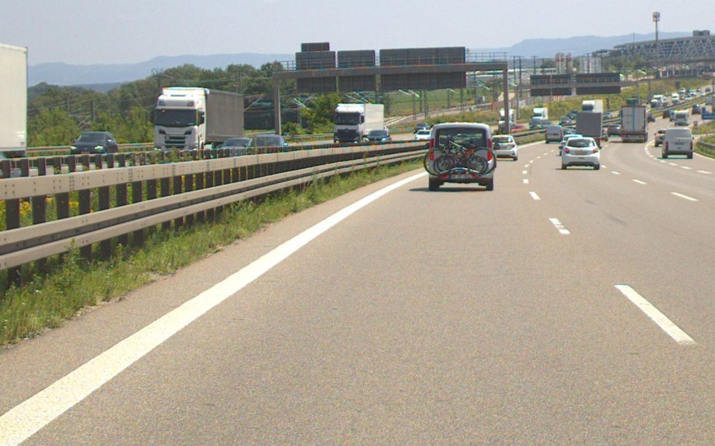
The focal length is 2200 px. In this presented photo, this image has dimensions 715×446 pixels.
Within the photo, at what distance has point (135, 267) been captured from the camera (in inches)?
959

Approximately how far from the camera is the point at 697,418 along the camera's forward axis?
1189 cm

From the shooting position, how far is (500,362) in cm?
1477

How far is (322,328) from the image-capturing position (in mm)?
17258

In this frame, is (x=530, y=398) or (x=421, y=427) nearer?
(x=421, y=427)

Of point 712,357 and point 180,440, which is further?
point 712,357

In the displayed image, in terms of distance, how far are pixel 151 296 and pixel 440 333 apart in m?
4.34

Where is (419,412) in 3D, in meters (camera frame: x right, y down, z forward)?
(0.34, 1.04, 12.21)

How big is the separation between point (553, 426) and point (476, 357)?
11.6 ft

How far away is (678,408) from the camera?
12325 mm

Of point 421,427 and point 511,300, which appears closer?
point 421,427

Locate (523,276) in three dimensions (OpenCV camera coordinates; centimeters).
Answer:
(178, 57, 2357)

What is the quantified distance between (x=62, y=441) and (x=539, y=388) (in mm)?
3377

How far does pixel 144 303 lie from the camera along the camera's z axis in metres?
19.4

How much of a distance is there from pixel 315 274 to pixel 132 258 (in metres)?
2.82

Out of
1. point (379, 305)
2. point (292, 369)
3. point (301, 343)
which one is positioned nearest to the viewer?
point (292, 369)

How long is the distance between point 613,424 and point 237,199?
2219 cm

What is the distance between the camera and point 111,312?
18.8 metres

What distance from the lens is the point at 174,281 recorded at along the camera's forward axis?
22.7 m

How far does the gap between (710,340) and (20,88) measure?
44339 millimetres

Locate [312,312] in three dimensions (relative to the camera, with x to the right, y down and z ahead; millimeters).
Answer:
(-383, 759, 18853)

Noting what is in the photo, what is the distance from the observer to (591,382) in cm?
1361

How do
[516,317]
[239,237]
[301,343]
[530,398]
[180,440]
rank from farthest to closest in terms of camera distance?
[239,237]
[516,317]
[301,343]
[530,398]
[180,440]
